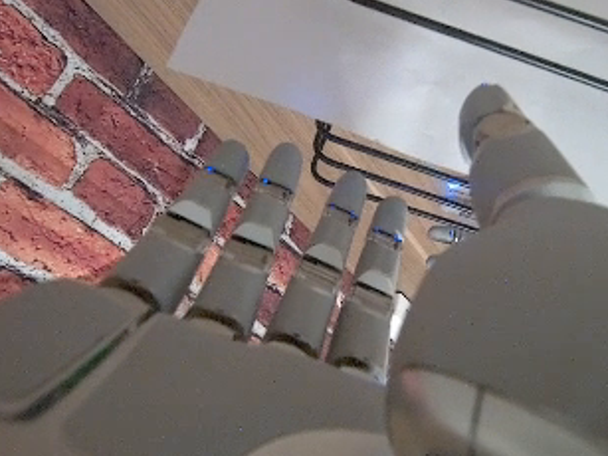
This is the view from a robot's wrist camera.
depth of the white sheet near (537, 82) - 7.1 inches.
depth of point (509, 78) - 7.1 inches.
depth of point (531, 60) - 6.6 inches.
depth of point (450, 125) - 7.0 inches.
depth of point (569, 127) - 6.9 inches.
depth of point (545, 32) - 7.2 inches.
